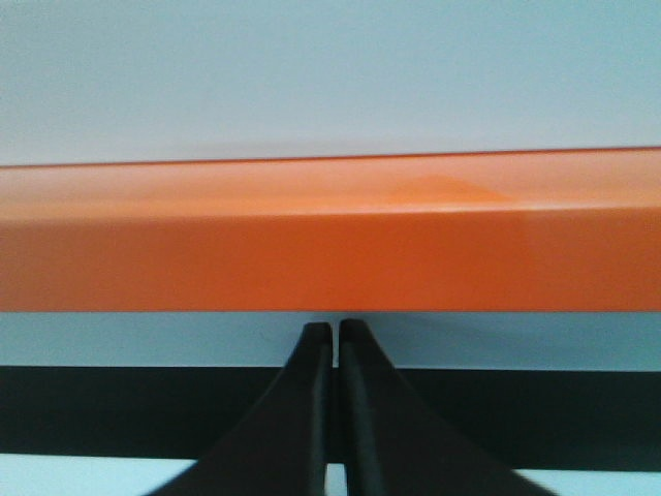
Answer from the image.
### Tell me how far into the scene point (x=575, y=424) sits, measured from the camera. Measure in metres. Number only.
0.165

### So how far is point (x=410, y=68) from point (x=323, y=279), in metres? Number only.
0.043

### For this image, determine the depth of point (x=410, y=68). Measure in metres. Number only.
0.096

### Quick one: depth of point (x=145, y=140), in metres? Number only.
0.108

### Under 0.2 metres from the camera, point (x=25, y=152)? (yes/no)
Yes

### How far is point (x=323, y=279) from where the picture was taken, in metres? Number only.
0.093

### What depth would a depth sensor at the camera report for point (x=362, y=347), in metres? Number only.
0.100

